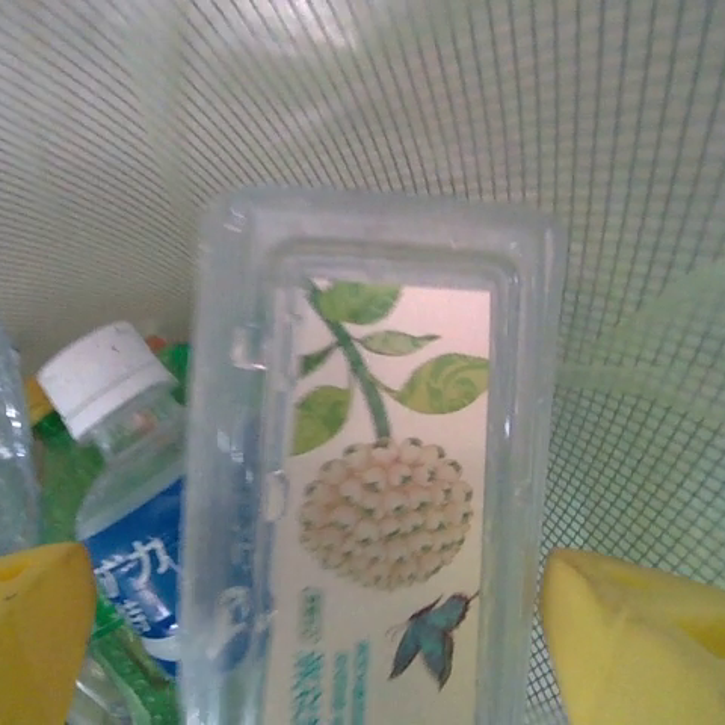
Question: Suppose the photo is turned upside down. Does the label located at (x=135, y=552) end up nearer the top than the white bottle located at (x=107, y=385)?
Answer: yes

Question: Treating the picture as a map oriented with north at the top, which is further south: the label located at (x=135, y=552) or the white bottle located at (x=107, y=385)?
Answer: the label

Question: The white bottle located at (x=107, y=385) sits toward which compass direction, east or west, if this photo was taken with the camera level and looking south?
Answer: east

